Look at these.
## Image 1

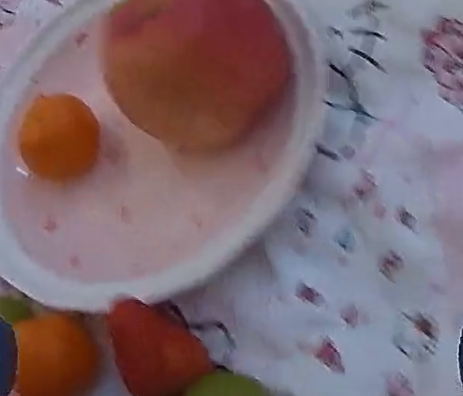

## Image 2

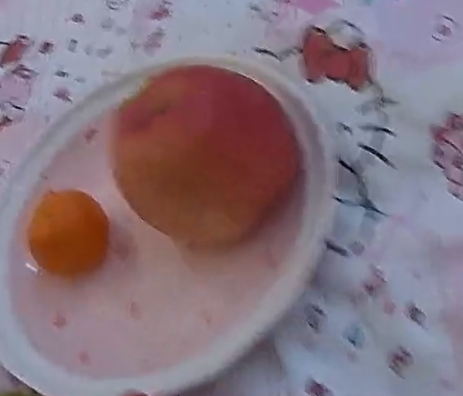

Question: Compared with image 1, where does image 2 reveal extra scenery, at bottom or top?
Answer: Top.

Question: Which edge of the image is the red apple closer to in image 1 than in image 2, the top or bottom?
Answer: Top.

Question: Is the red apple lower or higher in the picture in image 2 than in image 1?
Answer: Lower.

